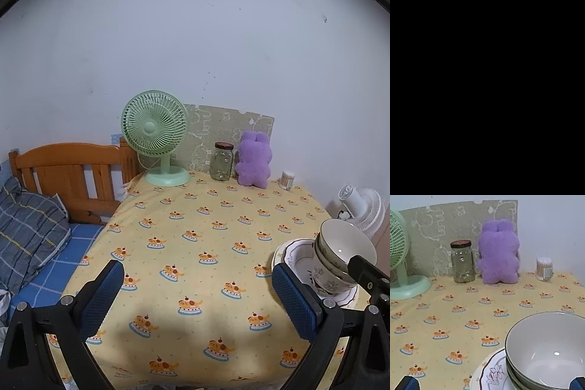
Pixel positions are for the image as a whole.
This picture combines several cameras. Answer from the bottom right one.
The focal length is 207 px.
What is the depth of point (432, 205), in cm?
62.4
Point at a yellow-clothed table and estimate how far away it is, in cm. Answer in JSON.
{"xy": [435, 348], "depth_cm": 42.4}
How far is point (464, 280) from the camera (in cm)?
69.7
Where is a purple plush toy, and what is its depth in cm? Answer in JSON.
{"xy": [498, 254], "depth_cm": 63.5}
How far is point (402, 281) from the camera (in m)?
0.660
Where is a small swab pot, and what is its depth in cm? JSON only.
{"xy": [545, 268], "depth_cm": 67.0}
